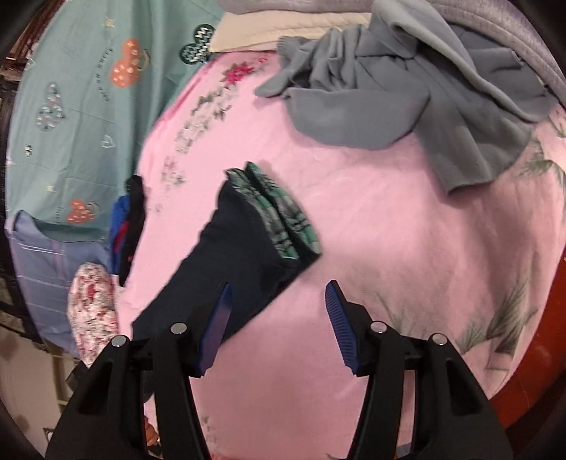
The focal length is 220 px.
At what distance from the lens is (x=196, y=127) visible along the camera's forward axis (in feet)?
1.349

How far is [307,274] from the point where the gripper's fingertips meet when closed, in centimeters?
2.4

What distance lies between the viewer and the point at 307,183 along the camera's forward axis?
17.9 centimetres

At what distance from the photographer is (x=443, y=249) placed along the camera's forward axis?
8.7 centimetres

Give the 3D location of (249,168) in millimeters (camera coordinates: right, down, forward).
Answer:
(-30, -60, 202)

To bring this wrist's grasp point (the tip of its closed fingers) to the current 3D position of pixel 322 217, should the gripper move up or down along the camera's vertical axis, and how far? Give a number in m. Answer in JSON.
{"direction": "up", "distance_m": 0.046}

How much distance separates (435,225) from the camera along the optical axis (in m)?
0.094

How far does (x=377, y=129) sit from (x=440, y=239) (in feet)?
0.295

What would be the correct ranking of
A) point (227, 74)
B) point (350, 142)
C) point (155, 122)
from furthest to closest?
1. point (155, 122)
2. point (227, 74)
3. point (350, 142)

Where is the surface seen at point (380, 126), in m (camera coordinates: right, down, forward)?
(0.071, -0.075, 0.131)

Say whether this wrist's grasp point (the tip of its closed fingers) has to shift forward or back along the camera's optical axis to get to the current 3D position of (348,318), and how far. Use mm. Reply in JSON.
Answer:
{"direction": "back", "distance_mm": 46}

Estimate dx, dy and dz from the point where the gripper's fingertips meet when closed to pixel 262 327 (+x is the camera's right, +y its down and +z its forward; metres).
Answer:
(-0.015, 0.038, 0.027)

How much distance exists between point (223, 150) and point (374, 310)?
29.5cm

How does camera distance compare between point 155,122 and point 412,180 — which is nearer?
point 412,180

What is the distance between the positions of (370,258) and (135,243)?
1.999 feet

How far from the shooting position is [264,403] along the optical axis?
0.129 m

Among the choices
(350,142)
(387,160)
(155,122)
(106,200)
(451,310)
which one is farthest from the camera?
(106,200)

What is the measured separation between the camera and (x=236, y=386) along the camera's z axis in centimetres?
15.4

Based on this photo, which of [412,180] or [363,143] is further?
[363,143]

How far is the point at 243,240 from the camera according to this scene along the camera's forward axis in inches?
7.39

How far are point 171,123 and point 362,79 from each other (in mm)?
590

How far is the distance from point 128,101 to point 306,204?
67.8cm

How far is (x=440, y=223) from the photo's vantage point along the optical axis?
0.302 ft

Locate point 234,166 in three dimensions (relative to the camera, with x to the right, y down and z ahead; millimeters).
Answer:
(-61, -85, 273)

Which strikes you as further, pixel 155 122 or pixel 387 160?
pixel 155 122

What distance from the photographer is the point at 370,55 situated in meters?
0.119

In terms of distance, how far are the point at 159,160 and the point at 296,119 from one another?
0.491 meters
